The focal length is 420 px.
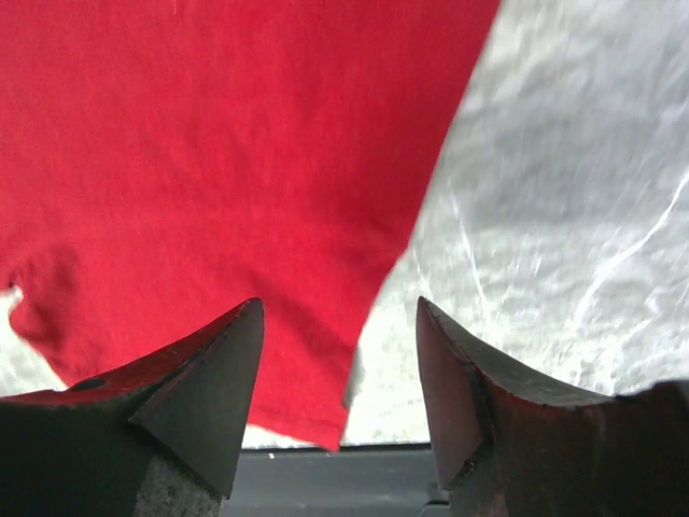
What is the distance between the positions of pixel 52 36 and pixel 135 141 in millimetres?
45

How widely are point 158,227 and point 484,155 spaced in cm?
15.0

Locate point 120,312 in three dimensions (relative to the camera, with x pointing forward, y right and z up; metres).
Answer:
(0.238, -0.132, -0.032)

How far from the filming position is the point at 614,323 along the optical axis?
7.43 inches

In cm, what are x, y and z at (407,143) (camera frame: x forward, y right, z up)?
(15.8, 2.0, 4.2)

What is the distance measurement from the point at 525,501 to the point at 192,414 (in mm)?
63

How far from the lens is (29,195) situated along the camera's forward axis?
200mm

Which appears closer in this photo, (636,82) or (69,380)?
(636,82)

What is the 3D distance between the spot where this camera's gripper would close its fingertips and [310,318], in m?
0.070

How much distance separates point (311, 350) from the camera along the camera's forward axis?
0.229 m

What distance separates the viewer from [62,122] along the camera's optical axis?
0.175 m

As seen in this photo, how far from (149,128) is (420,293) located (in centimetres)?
13.6

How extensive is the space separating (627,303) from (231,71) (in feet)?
0.614

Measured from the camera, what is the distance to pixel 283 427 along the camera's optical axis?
0.274 m

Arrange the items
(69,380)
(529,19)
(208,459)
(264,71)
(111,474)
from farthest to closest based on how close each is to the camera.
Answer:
(69,380)
(264,71)
(529,19)
(208,459)
(111,474)

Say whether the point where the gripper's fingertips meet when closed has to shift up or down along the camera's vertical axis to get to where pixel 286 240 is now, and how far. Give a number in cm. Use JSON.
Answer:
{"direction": "up", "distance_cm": 2.6}

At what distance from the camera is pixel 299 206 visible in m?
0.181

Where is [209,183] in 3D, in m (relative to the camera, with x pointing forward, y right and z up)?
(0.181, -0.062, 0.031)

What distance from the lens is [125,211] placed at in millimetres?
197

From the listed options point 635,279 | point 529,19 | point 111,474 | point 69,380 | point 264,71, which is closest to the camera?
point 111,474

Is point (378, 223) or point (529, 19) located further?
point (378, 223)

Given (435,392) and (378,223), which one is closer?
(435,392)

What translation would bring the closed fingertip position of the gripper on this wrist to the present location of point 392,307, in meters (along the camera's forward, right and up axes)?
(0.055, 0.024, -0.006)

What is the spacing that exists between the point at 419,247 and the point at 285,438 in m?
0.178

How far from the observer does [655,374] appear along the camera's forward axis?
0.660 ft

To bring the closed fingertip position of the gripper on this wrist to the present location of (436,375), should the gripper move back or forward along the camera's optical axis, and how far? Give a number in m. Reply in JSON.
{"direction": "back", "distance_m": 0.038}

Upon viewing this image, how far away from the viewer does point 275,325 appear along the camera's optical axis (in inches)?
8.80
